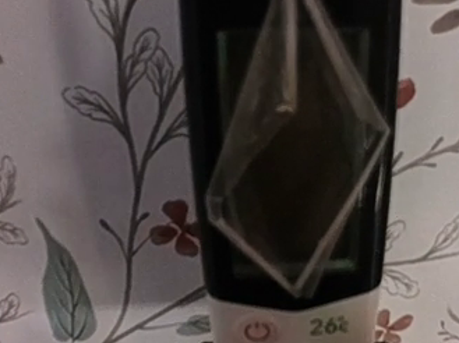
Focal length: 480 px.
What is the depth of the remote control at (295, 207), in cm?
6.8
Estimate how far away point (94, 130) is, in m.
0.10
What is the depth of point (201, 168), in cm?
6.3
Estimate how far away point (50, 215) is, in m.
0.10
